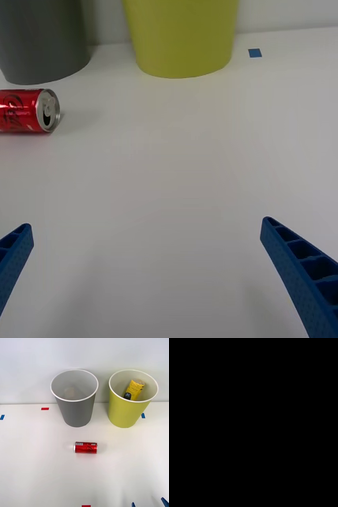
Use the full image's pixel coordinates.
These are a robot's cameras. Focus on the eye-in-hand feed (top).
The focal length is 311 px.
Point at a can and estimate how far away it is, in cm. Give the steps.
Pixel: (13, 110)
Edges: (13, 89), (13, 132)
Size in pixels = 132 - 89 = 43 px
Actual size ≈ 5.3 cm
Depth = focal length * actual size / size in pixels = 311 * 5.3 / 43 = 38.3 cm
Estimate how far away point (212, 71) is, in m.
0.468
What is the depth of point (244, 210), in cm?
25.5
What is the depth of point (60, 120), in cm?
41.0
